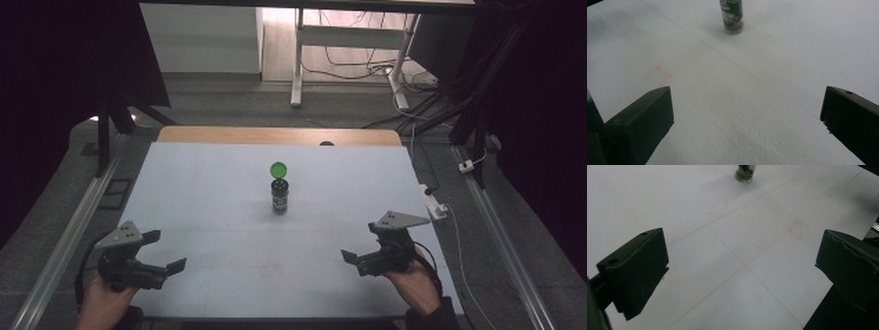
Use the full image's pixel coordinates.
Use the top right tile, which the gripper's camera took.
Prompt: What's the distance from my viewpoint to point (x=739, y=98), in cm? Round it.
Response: 21

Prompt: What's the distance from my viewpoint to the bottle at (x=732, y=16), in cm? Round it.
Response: 26

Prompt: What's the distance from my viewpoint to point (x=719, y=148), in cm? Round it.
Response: 18

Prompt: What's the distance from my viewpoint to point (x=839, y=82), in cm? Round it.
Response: 21

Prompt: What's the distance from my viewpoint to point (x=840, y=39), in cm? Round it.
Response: 25

